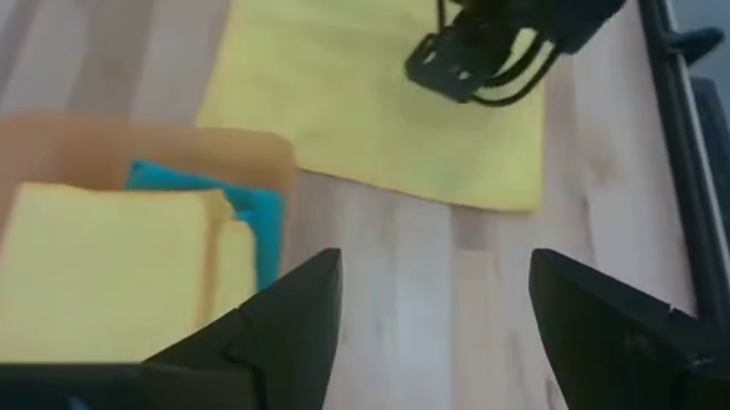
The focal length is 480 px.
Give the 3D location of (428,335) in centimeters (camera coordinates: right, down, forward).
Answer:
(4.9, 9.8, 36.5)

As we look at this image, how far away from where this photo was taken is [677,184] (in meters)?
0.442

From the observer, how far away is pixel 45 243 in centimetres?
30.9

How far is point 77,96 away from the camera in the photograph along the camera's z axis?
14.93 inches

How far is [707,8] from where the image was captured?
1781 mm

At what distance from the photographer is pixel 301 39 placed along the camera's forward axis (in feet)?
1.403

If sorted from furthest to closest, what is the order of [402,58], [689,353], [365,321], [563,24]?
[402,58]
[365,321]
[563,24]
[689,353]

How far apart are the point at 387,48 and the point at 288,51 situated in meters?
0.090

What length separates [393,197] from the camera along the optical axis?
1.297ft

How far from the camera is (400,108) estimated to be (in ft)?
1.377

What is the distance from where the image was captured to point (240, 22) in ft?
1.386

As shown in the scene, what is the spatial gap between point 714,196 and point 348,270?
35.8cm

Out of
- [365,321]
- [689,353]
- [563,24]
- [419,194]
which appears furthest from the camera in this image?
[419,194]

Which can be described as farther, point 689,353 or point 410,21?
point 410,21

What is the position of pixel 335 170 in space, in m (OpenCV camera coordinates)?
(-0.024, -0.028, 0.395)

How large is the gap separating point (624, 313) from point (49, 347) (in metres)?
0.326

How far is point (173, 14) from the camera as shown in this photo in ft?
1.357

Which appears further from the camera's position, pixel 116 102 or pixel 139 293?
pixel 116 102

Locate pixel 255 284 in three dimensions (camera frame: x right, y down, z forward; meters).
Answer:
(-0.071, 0.052, 0.320)

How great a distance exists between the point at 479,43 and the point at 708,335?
1.000ft

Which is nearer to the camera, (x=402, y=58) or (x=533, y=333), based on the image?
(x=533, y=333)

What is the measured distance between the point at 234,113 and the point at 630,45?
1.368 feet

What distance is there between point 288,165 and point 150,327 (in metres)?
0.151
